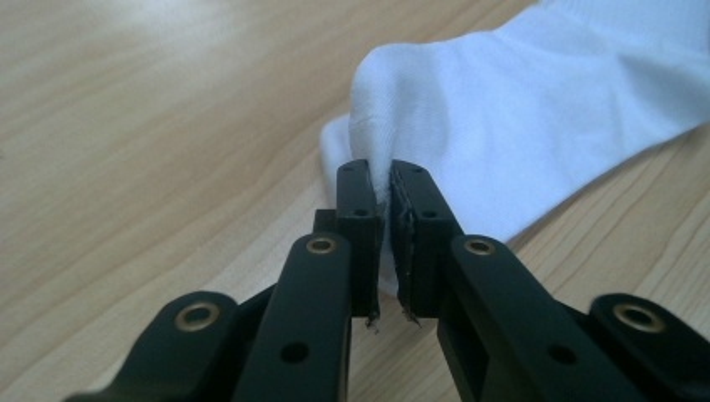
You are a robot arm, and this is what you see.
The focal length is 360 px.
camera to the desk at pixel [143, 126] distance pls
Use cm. 16.7
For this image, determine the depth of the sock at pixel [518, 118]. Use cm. 15.0
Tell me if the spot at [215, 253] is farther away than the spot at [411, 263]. Yes
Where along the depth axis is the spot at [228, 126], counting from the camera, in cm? 16.7
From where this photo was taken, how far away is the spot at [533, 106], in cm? 15.4
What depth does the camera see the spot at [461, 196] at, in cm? 13.2
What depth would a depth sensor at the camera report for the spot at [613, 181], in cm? 15.5
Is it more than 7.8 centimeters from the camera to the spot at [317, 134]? Yes
